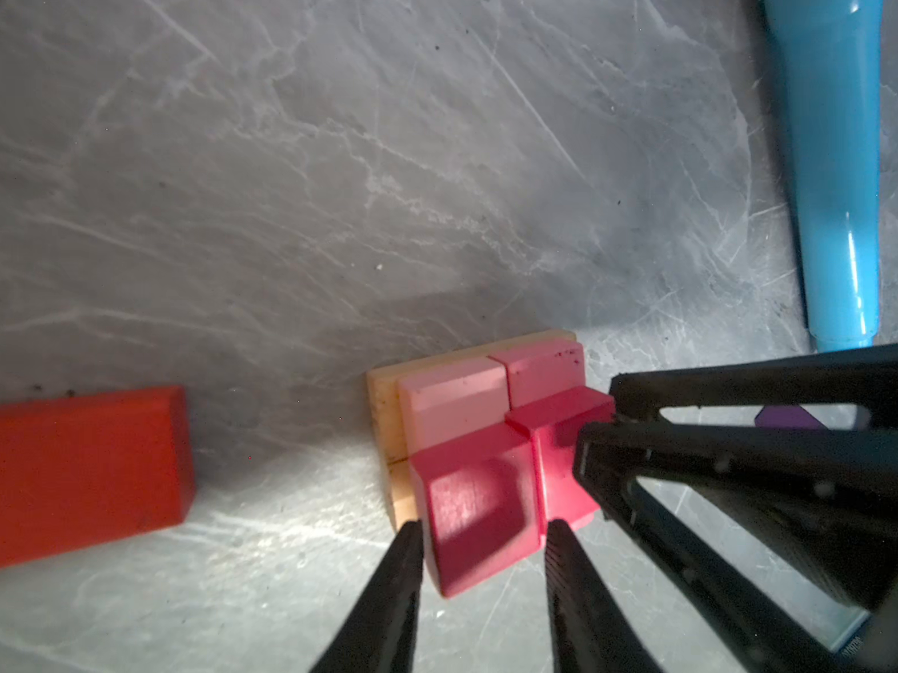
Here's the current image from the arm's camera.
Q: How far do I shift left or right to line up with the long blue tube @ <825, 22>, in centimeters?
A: right: 15.6 centimeters
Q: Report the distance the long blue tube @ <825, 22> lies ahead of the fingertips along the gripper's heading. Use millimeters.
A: about 147 millimeters
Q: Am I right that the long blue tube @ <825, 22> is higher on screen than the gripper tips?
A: yes
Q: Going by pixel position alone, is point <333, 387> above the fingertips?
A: yes
